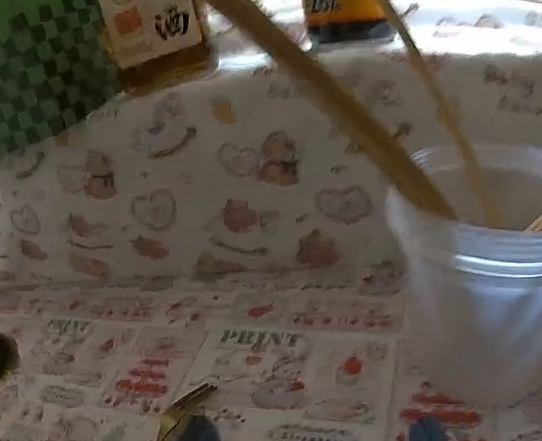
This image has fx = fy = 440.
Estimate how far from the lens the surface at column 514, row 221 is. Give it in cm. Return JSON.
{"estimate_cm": 19.8}
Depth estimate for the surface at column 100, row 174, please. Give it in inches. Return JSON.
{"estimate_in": 11.9}
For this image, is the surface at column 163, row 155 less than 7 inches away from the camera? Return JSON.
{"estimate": false}
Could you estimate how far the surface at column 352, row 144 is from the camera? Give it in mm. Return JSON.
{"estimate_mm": 254}
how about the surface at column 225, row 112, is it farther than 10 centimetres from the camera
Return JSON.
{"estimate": true}
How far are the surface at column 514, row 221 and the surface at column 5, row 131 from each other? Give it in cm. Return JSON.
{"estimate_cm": 34.0}
